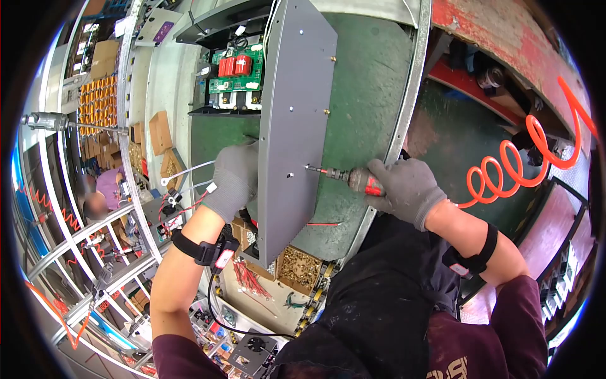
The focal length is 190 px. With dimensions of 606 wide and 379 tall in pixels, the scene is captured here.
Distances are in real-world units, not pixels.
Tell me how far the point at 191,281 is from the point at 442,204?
0.38 m

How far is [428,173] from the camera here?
0.805 ft

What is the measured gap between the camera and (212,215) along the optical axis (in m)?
0.25

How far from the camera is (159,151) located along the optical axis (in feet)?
2.20

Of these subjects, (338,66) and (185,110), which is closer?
(338,66)

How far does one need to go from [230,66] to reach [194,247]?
25.5 cm

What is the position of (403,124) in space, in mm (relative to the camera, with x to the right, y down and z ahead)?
(179, -130, 319)

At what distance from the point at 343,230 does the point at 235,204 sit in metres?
0.28

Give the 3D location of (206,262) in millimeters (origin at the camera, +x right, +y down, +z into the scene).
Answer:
(-146, 99, 238)

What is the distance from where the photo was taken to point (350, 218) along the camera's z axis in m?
0.43

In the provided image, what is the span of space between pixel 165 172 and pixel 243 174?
72.2 cm

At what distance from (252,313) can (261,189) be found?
1188 mm

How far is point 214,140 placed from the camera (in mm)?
537

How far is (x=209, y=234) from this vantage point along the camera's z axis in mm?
245

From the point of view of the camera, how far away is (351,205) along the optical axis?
16.61 inches

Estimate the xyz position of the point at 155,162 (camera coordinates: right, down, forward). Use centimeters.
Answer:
(-83.0, -17.0, 80.3)

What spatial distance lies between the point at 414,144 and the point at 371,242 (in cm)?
78.2

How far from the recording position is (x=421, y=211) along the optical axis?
0.23 meters

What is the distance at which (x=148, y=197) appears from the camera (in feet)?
2.64
